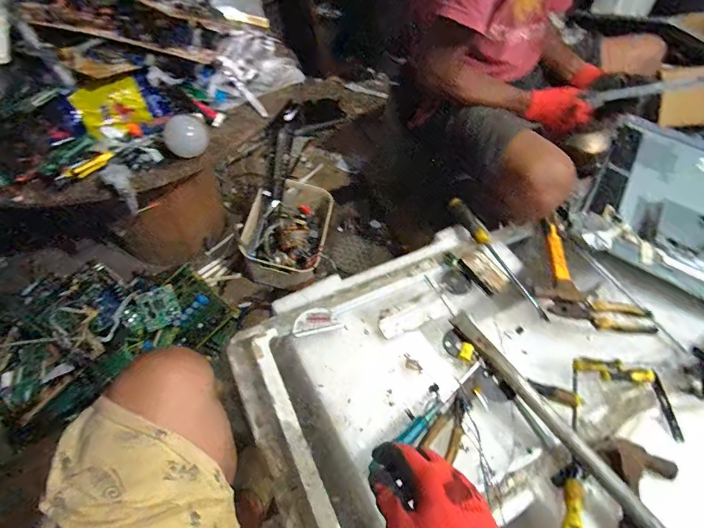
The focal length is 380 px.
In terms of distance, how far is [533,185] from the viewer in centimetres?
72.1

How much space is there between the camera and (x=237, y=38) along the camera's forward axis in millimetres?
694

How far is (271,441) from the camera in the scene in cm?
55.0

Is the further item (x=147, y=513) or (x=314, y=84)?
(x=314, y=84)

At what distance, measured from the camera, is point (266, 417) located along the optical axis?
0.570 meters

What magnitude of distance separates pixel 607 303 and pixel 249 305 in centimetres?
79.8

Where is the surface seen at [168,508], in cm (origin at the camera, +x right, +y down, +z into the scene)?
(-18.7, 24.9, 38.7)

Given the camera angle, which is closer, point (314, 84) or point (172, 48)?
point (172, 48)

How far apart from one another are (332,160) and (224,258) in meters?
0.541

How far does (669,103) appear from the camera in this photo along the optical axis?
1372 mm

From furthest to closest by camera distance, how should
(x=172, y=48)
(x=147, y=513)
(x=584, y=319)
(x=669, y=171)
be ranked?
(x=669, y=171) > (x=584, y=319) > (x=172, y=48) > (x=147, y=513)

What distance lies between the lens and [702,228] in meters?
0.793

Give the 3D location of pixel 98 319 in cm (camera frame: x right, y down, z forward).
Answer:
(-57.9, 12.6, 86.6)

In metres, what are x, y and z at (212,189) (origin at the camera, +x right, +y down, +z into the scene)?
(-0.442, -0.235, 1.206)

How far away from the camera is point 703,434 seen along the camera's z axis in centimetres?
58.8

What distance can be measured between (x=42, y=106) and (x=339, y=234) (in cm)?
73.5

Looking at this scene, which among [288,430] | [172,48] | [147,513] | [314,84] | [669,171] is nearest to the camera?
[147,513]

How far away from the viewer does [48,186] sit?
572 millimetres

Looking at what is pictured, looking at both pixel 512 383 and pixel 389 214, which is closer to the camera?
pixel 512 383

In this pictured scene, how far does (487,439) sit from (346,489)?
0.219m

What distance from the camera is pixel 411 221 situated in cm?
115.3

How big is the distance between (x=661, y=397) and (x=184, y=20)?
99.6 centimetres

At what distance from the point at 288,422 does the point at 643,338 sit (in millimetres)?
623
